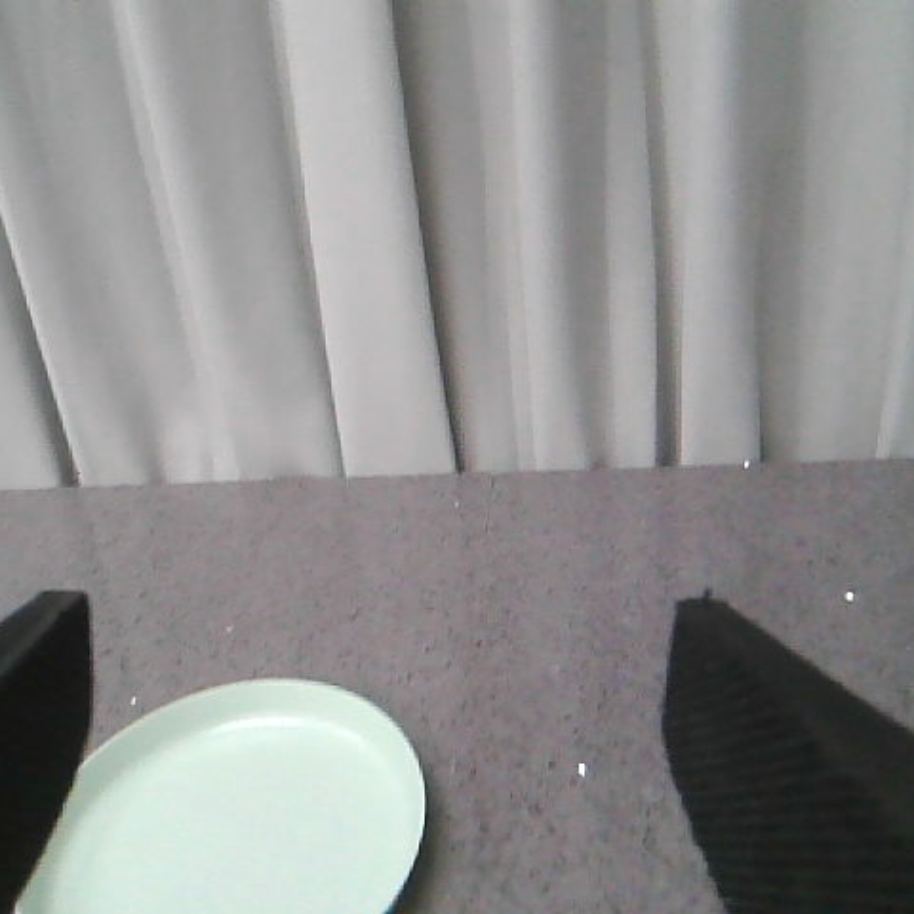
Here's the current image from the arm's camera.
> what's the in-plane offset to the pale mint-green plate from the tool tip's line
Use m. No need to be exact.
It needs 0.06 m to the left and 0.28 m down.
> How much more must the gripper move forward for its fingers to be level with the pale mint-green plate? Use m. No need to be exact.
0.28 m ahead.
